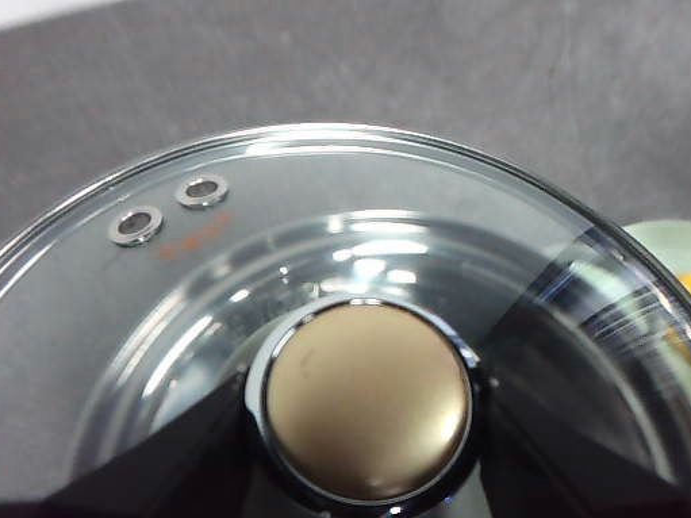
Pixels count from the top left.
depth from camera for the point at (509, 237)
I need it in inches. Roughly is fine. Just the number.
7

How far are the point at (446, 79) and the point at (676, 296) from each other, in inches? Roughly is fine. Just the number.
18

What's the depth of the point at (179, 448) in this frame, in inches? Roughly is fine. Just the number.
4

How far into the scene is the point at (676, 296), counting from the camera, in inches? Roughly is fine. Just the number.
6

